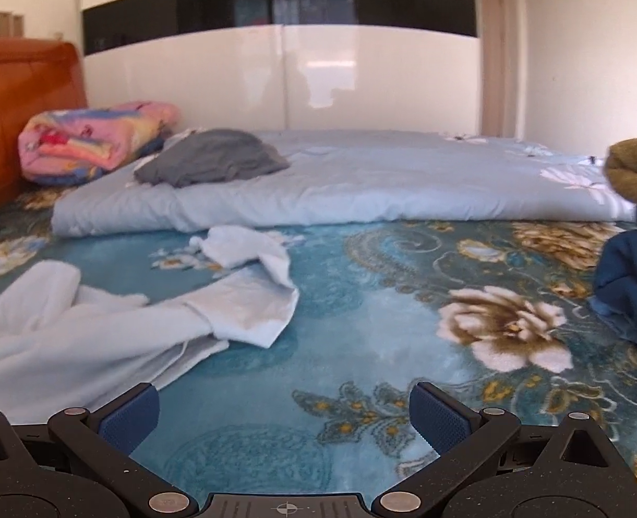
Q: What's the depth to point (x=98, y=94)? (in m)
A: About 1.683 m from the camera.
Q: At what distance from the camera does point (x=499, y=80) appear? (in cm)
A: 319.9 cm, roughly.
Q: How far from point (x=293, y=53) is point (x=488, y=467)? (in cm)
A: Close to 198.0 cm.
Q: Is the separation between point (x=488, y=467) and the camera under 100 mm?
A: yes
